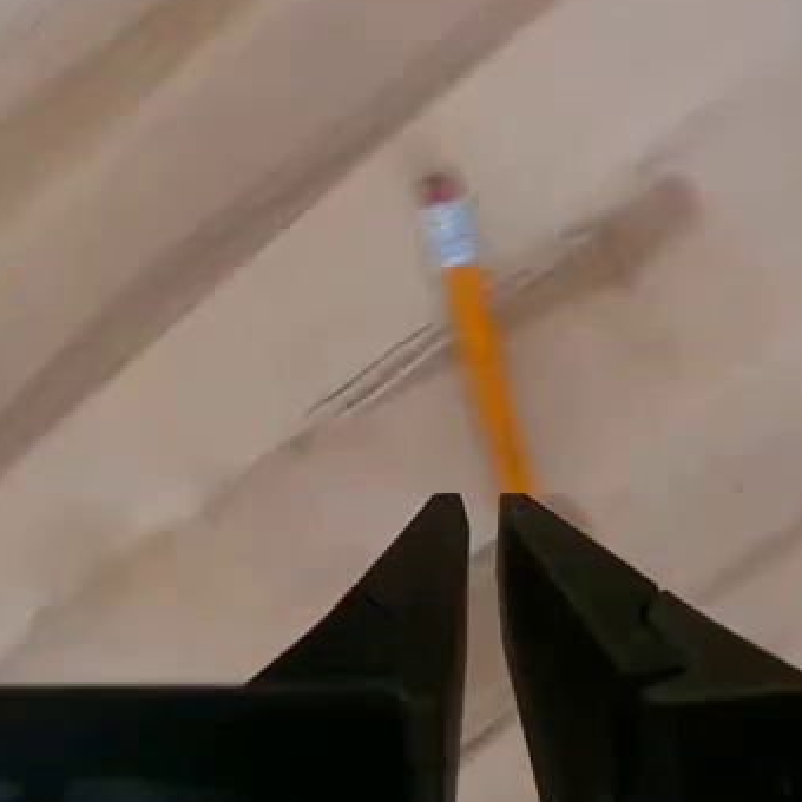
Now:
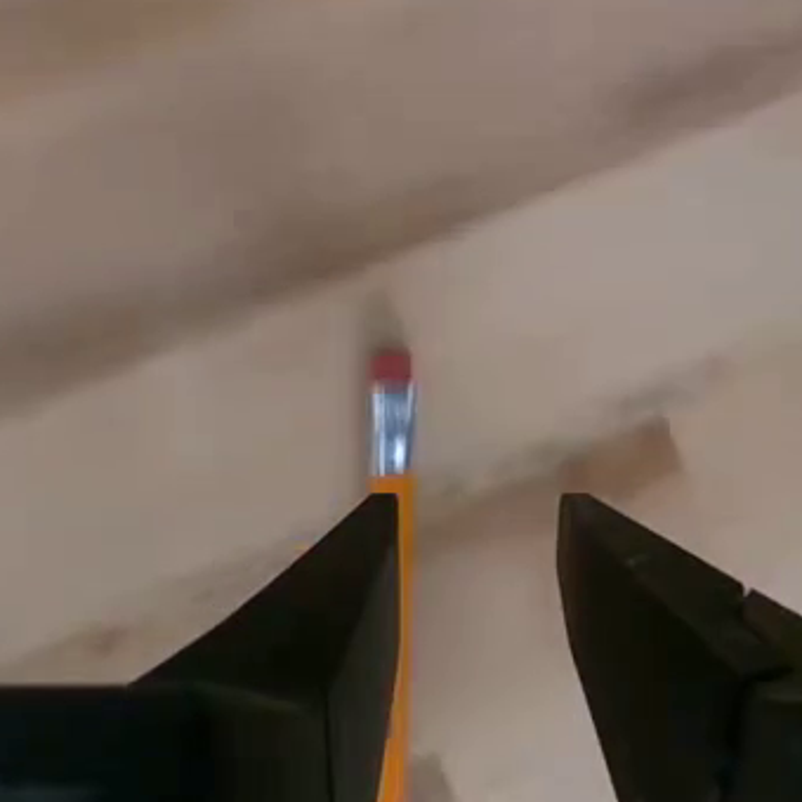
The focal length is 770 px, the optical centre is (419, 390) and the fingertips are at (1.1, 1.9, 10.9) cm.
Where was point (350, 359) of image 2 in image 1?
[409, 195]
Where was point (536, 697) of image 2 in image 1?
[633, 443]
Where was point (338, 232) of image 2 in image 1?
[377, 107]
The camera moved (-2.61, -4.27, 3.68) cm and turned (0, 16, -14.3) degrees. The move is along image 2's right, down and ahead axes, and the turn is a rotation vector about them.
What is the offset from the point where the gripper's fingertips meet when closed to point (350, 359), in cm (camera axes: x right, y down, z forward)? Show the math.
In image 1: (409, 195)
Lens distortion: small
Without the rotation = (409, 195) rotated by (0, -16, 14.3) degrees = (241, 165)
Parallax in y = 165 − 359 = -194 px
Pixels from centre = 165 − 390 = -225 px
Depth = (focal length × move down − pixels from centre × move ahead) ÷ parallax = (770 × (-4.27) − (-225) × 3.68) ÷ (-194) = (-3287.9 − (-828)) ÷ (-194) = -2459.9 ÷ (-194) = 12.7 cm
Right of the camera = (x − centre x) × depth ÷ focal length = (350 − 419) × 12.7 ÷ 770 = -1.1 cm
Down from the camera = (y − centre y) × depth ÷ focal length = (359 − 390) × 12.7 ÷ 770 = -0.5 cm
From the fingertips = (right, down, depth) − fingertips = (-1.1, -0.5, 12.7) − (1.1, 1.9, 10.9) = (-2.2, -2.4, 1.8) cm
If I closed now, would that point be between the fingertips? no
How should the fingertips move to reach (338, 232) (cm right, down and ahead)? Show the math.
In image 1: (377, 107)
Lens distortion: small
Without the rotation = (377, 107) rotated by (0, -16, 14.3) degrees = (231, 66)
Parallax in y = 66 − 232 = -166 px
Pixels from centre = 66 − 390 = -324 px
Depth = (focal length × move down − pixels from centre × move ahead) ÷ parallax = (770 × (-4.27) − (-324) × 3.68) ÷ (-166) = (-3287.9 − (-1192.32)) ÷ (-166) = -2095.58 ÷ (-166) = 12.6 cm
Right of the camera = (x − centre x) × depth ÷ focal length = (338 − 419) × 12.6 ÷ 770 = -1.3 cm
Down from the camera = (y − centre y) × depth ÷ focal length = (232 − 390) × 12.6 ÷ 770 = -2.6 cm
From the fingertips = (right, down, depth) − fingertips = (-1.3, -2.6, 12.6) − (1.1, 1.9, 10.9) = (-2.4, -4.5, 1.7) cm
If I closed now, would that point be between the fingertips? no
